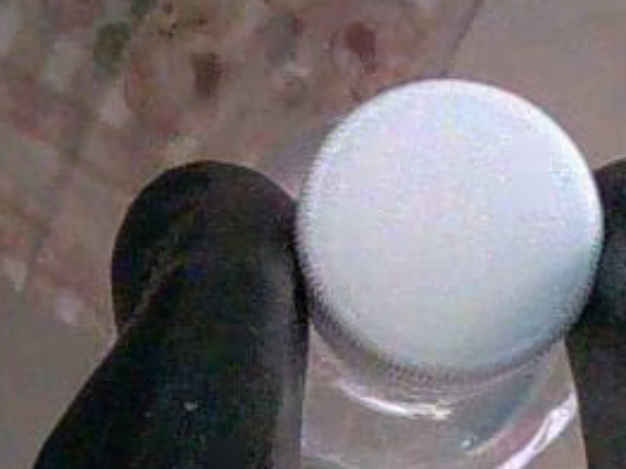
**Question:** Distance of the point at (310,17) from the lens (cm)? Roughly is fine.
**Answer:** Approximately 65cm.

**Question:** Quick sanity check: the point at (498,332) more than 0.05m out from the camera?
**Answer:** Yes

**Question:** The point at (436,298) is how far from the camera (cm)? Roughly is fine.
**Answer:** Roughly 8cm from the viewpoint.

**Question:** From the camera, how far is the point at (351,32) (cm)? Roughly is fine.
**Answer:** 64cm from the camera.

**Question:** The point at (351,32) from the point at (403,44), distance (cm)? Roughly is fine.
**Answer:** Approximately 4cm.

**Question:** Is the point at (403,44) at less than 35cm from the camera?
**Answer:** No

